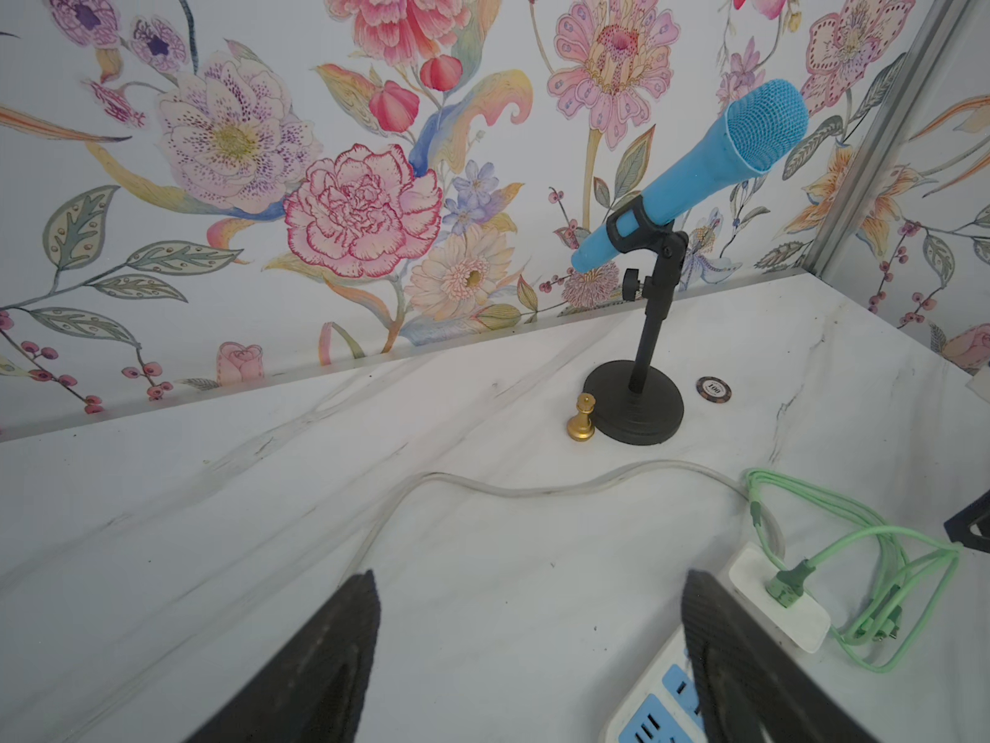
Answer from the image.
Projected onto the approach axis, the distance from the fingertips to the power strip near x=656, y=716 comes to 2.8 in.
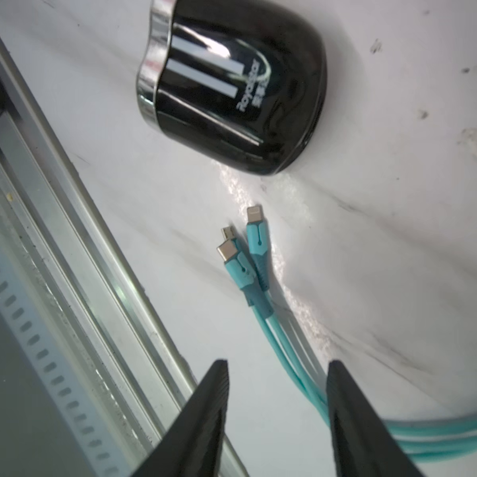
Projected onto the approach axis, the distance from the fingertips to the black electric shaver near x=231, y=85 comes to 1.5 in.
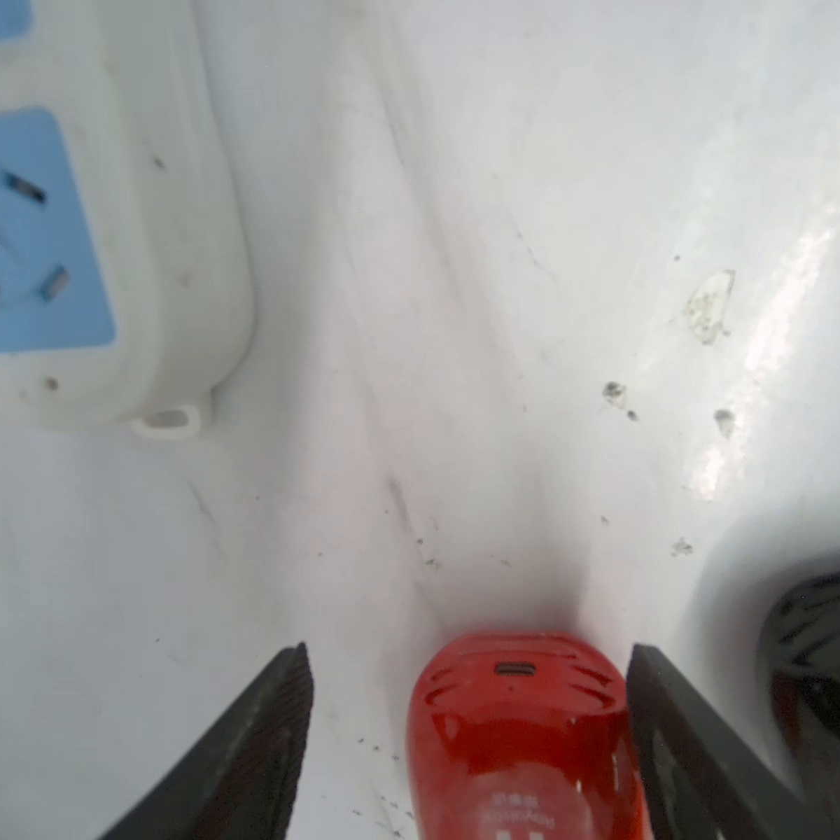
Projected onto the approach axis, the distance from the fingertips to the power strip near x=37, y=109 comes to 0.8 in.
